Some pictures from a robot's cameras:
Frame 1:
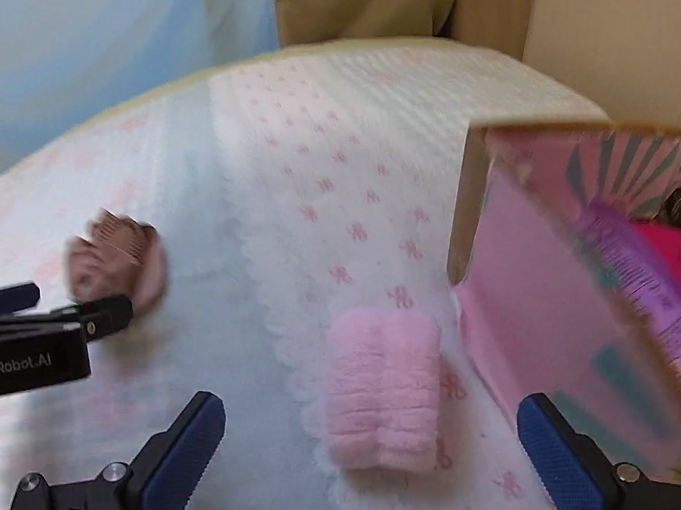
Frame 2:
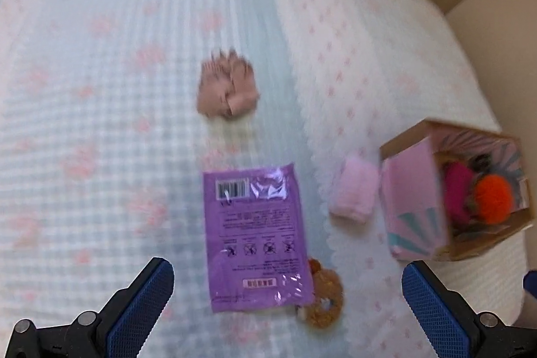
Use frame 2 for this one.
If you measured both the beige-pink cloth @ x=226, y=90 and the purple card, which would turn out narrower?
The beige-pink cloth.
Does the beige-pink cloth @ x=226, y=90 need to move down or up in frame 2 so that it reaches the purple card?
Down.
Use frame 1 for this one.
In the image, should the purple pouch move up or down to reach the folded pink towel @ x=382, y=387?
Down.
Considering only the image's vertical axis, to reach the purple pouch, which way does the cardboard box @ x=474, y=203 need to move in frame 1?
Down.
